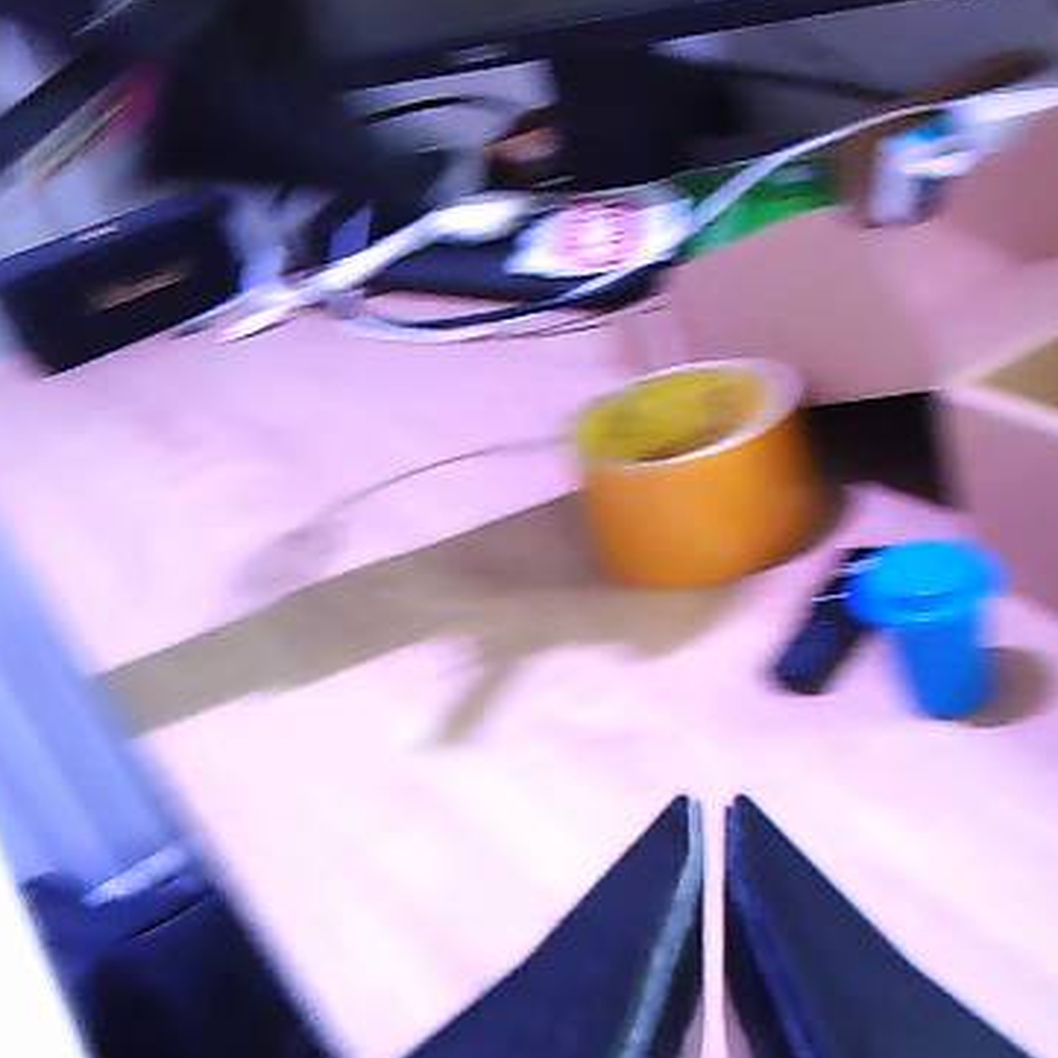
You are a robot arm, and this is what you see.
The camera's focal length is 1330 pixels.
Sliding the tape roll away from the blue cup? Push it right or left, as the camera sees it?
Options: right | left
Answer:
left
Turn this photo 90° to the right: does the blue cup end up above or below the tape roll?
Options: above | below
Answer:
below
